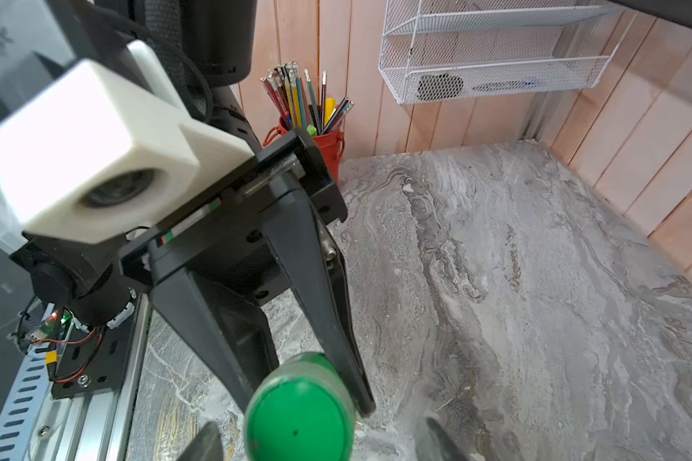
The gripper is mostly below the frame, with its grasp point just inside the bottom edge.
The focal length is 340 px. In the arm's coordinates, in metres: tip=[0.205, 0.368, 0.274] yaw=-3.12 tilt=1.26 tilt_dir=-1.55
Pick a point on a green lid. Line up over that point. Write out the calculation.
Green lid: at (298, 438)
Going straight down, the gripper lands at: (325, 440)
Error right in the image: about -0.008 m
Error up in the image: about 0.000 m
Image right, in the arm's axes = (cos(yaw), sin(yaw)) = (cos(-3.12), sin(-3.12)) = (-1.000, -0.022)
Image up, in the arm's axes = (-sin(yaw), cos(yaw)) = (0.022, -1.000)
Move = error right * image right + error up * image up = -0.008 * (-1.000, -0.022) + 0.000 * (0.022, -1.000) = (0.008, 0.000) m
New position = tip + move = (0.205, 0.368) + (0.008, 0.000) = (0.213, 0.368) m
Distance to move = sqrt(0.008^2 + 0.000^2) = 0.008 m
Lined up to begin with (within 0.02 m)? 0.008 < 0.02, so yes
